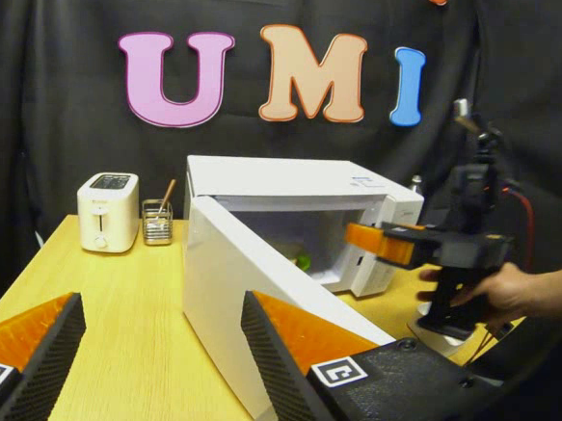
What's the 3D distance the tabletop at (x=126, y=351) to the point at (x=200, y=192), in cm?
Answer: 28.4 centimetres
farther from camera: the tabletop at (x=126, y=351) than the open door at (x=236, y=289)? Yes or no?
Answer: yes
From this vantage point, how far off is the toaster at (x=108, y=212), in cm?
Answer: 54.0 centimetres
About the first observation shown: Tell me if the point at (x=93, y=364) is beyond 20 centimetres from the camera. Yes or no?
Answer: yes
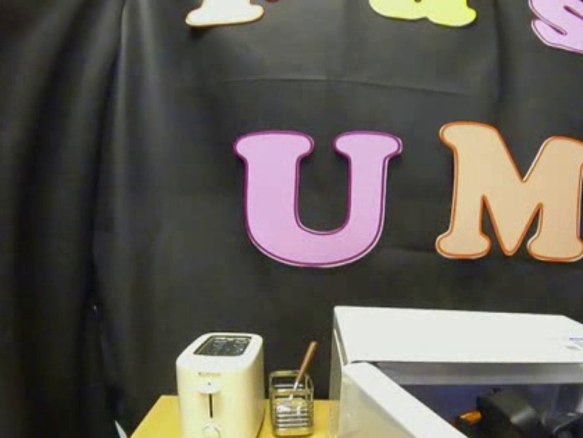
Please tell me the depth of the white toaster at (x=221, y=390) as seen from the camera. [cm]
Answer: 56.9 centimetres
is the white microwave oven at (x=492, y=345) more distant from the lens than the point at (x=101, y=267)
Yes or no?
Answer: no
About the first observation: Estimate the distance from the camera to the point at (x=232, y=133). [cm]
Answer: 82.2 centimetres
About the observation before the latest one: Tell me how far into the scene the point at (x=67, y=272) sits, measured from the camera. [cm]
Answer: 47.7 centimetres
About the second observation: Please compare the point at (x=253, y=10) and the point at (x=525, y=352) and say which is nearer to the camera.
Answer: the point at (x=525, y=352)
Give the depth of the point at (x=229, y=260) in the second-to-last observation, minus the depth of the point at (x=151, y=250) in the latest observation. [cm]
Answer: -55.7 centimetres
